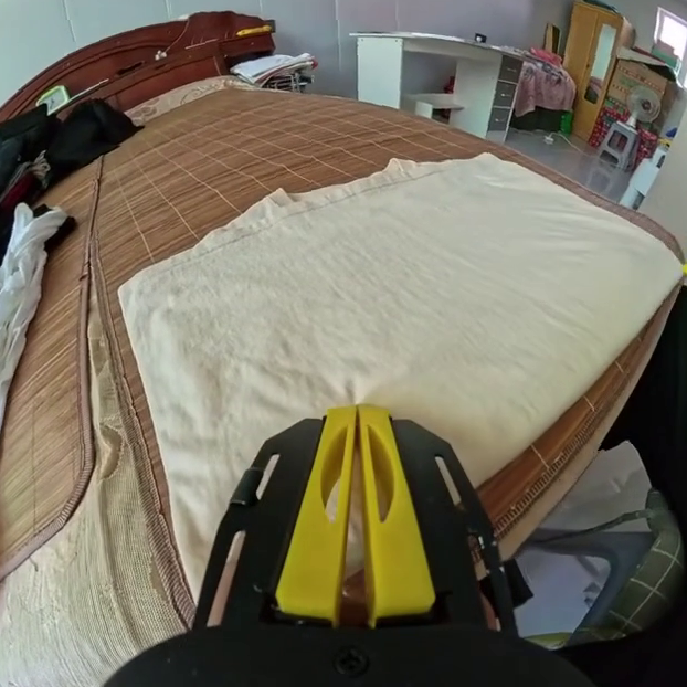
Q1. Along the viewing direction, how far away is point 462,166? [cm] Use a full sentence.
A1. Seen from the camera, point 462,166 lies at a depth of 44.9 cm.

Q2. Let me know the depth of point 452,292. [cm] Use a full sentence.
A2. The distance between the camera and point 452,292 comes out to 25.3 cm.

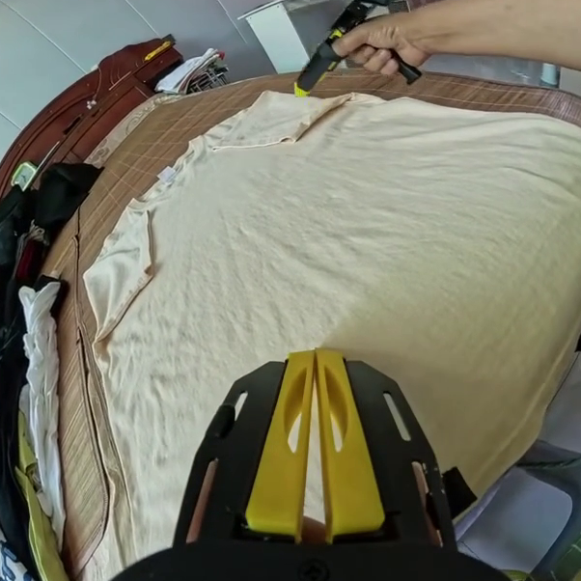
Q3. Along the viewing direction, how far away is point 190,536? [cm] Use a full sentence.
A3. Seen from the camera, point 190,536 lies at a depth of 4.5 cm.

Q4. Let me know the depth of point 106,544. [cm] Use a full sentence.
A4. The distance between the camera and point 106,544 comes out to 17.6 cm.

